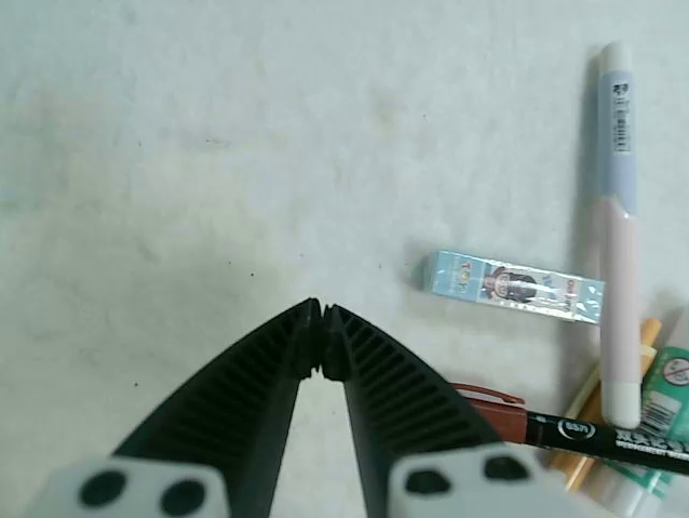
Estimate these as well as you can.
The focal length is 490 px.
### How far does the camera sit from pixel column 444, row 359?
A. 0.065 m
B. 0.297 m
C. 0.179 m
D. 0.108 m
C.

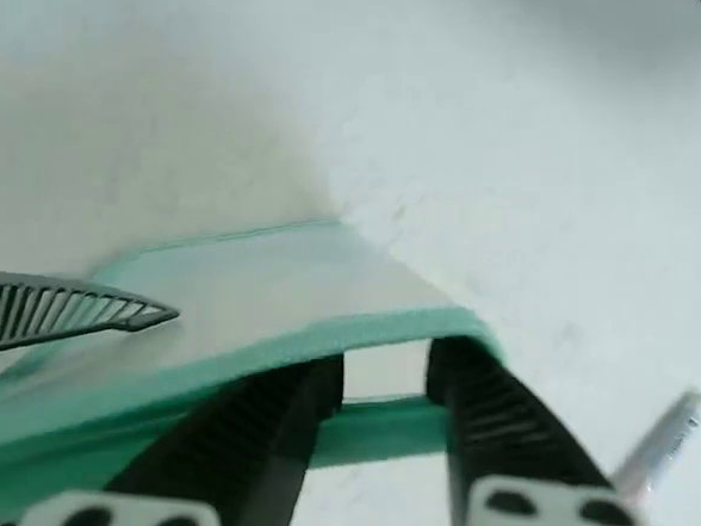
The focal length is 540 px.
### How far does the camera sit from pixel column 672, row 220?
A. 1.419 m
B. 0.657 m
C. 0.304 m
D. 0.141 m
C.

